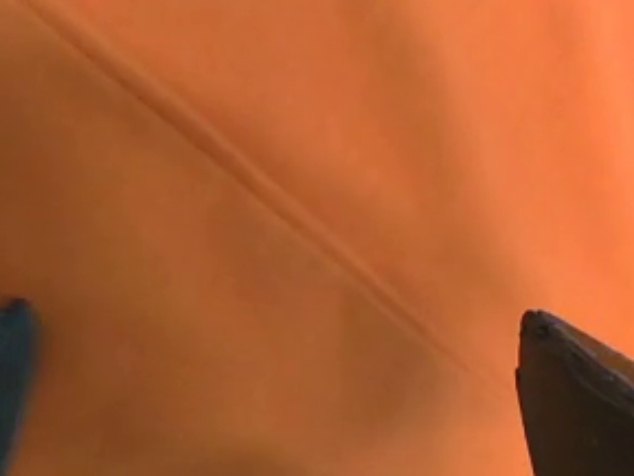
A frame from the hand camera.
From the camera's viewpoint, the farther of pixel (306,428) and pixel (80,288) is pixel (306,428).
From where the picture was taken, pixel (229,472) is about 18 cm away.
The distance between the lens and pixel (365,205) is 18 cm.
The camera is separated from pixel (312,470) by 19 cm.
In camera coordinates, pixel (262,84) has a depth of 16 cm.
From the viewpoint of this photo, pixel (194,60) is 16 cm away.
